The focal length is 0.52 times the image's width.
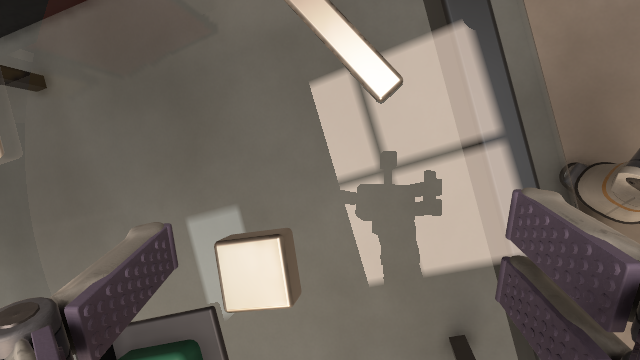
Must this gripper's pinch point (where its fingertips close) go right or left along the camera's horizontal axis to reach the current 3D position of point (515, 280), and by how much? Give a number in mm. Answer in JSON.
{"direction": "right", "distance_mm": 60}

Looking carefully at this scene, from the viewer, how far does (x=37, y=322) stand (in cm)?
7.7

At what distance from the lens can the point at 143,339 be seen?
0.307m

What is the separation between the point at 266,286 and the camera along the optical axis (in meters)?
0.235

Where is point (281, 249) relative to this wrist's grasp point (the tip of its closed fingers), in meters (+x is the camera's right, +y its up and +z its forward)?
(-0.032, -0.023, 0.104)

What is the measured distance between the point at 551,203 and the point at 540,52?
3.269ft

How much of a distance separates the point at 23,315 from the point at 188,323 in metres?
0.243

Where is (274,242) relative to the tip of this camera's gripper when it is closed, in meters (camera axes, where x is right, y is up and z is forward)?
(-0.036, -0.018, 0.104)

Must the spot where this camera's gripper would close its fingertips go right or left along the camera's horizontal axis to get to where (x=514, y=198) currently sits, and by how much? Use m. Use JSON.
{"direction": "right", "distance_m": 0.060}

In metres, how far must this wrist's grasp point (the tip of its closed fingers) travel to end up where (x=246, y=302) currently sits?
0.137

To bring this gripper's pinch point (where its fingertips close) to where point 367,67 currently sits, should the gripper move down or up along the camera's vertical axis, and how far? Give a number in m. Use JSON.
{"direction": "up", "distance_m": 0.108}

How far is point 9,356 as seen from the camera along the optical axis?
0.073 meters

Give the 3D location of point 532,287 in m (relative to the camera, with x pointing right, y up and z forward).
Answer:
(0.067, -0.034, 0.108)

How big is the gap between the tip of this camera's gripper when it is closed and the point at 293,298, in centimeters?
12.3

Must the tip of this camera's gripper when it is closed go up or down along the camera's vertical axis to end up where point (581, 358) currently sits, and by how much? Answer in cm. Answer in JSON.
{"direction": "down", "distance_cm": 2.1}

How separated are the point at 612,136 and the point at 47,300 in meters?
1.136

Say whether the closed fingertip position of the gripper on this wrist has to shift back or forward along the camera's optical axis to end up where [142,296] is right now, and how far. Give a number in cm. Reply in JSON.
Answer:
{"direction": "back", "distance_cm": 2.0}

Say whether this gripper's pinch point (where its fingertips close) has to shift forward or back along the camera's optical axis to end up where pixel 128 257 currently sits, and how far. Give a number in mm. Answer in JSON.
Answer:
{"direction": "back", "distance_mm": 23}

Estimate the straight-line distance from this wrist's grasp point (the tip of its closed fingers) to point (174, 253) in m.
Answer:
0.060

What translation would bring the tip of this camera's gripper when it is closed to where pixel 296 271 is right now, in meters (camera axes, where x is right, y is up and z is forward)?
(-0.023, -0.042, 0.122)
